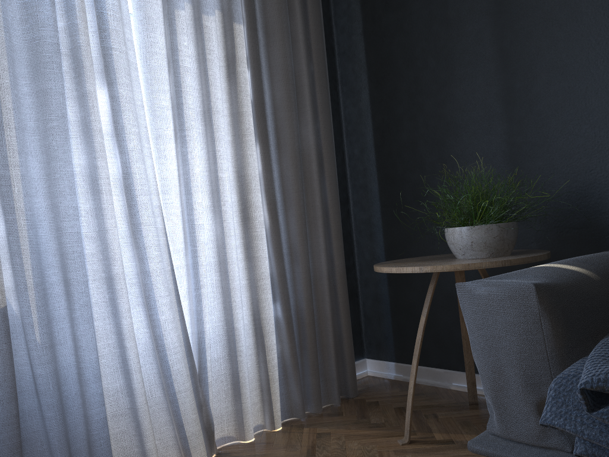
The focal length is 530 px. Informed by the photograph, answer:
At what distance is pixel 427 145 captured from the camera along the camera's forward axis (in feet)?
7.73

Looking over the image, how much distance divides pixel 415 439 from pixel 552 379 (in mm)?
803

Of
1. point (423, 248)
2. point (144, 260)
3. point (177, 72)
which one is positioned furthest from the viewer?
point (423, 248)

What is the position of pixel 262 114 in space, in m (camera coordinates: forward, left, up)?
(2.09, 0.17, 0.48)

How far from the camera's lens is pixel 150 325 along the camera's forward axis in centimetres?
170

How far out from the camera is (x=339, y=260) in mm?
2332

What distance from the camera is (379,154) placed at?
8.40ft

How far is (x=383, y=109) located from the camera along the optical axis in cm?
253

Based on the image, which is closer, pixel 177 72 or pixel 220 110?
pixel 177 72

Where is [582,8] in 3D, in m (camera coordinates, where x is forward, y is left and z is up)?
(1.85, -0.98, 0.80)

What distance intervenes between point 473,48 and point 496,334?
141 cm

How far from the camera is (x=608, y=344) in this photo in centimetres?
110

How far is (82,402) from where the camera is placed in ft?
5.13

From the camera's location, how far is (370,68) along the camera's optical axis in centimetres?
257

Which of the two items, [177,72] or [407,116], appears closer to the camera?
[177,72]

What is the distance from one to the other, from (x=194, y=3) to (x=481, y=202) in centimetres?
125

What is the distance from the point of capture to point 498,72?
2.09m

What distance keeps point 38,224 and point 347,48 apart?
1757mm

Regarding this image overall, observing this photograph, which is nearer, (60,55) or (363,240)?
(60,55)

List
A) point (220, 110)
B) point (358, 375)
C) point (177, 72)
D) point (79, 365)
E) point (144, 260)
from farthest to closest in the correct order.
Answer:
point (358, 375) → point (220, 110) → point (177, 72) → point (144, 260) → point (79, 365)

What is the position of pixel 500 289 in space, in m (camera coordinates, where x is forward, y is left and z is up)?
(1.20, -0.44, -0.12)

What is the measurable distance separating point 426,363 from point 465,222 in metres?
0.99

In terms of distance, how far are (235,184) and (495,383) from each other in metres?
1.21
